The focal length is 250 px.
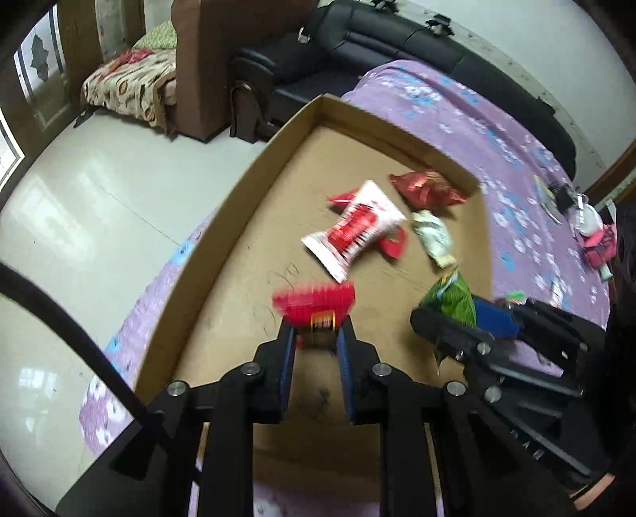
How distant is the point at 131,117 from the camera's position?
1.193 metres

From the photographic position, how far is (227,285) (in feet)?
0.498

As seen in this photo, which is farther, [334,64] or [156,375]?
[334,64]

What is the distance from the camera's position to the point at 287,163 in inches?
7.92

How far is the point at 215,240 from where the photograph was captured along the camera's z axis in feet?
0.457

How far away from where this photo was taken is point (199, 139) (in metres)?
1.183

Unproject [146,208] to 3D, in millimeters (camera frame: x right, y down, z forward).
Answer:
(-834, -263, 972)

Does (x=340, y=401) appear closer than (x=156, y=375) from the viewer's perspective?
No

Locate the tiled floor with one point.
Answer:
(80, 199)

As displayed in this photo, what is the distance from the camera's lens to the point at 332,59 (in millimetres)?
994

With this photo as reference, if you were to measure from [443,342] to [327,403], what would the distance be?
0.081m

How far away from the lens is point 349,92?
0.300 m

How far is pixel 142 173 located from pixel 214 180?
1.534ft

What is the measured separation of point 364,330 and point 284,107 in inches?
42.53

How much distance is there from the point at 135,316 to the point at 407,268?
21.0 centimetres

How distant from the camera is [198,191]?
1.059 m

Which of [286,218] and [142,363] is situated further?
[286,218]

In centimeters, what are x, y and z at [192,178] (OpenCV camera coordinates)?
(-62.8, -42.8, 108.2)
